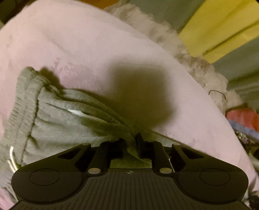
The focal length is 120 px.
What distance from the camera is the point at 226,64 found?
0.612 metres

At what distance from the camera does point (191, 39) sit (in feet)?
2.126

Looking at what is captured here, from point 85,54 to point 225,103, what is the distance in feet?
3.261

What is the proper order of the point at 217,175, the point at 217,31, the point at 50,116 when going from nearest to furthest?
the point at 217,175 → the point at 50,116 → the point at 217,31

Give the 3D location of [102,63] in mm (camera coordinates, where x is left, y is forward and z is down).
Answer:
(44, 186, -71)

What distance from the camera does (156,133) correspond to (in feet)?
0.594

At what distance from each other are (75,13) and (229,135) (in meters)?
0.438

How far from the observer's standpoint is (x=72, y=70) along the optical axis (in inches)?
7.17

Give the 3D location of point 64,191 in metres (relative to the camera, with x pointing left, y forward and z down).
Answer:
(0.031, 0.040, 0.040)

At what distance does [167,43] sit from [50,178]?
848 millimetres

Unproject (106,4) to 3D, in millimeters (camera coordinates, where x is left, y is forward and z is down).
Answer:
(184, 685, -812)

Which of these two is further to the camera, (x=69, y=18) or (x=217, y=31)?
(x=217, y=31)

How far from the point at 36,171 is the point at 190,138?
0.211 m

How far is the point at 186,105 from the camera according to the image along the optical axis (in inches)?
7.49

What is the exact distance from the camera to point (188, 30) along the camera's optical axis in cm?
61.2

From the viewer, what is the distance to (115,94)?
0.185 meters

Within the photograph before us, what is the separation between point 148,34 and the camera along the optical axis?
0.684 meters

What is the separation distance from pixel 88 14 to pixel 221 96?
0.960 metres

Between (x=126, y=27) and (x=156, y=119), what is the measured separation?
17.9 centimetres

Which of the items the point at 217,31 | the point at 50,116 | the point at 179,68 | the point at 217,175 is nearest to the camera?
the point at 217,175

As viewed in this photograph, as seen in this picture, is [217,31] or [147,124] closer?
[147,124]

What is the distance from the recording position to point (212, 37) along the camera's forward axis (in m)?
0.520
